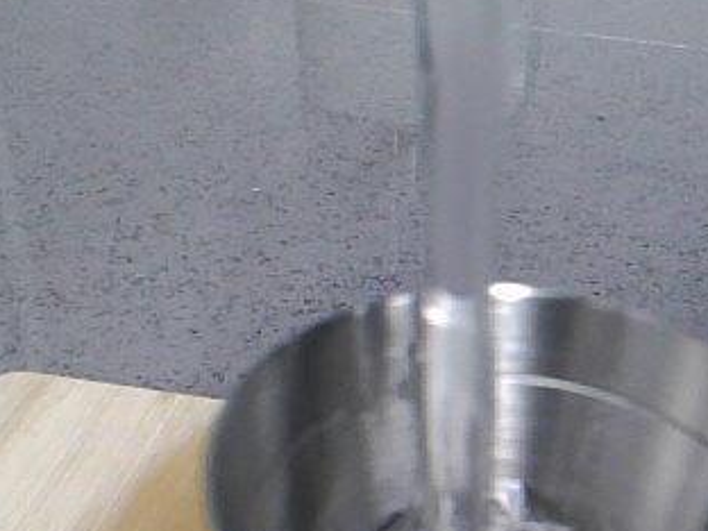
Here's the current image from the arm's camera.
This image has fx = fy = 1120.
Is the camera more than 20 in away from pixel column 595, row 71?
yes

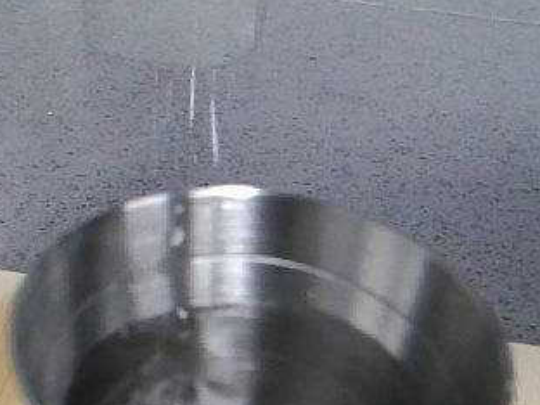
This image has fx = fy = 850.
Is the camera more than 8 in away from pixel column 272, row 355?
no

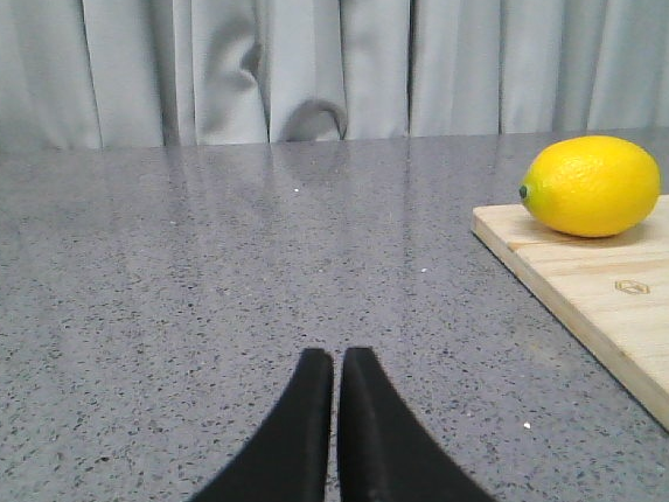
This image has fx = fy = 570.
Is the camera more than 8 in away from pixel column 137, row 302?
yes

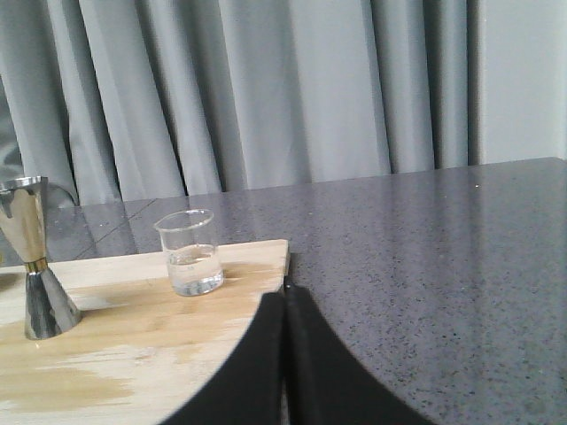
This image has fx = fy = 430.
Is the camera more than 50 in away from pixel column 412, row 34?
no

